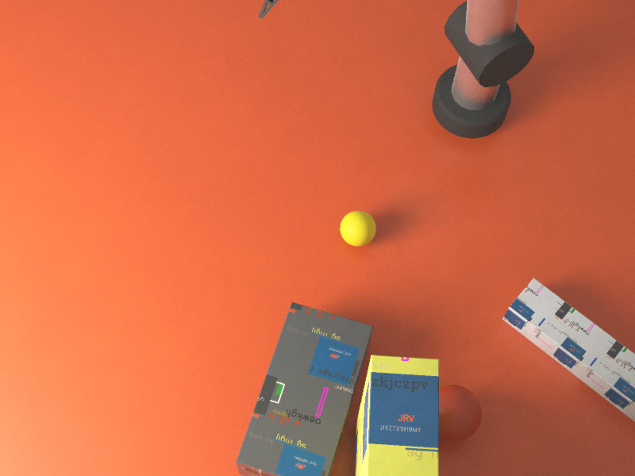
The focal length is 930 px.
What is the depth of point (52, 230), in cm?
105.2
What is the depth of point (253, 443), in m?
0.891
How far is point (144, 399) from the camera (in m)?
0.970
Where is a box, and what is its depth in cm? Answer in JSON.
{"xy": [305, 395], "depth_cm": 91.3}
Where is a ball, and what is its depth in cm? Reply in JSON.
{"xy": [358, 228], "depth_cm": 101.8}
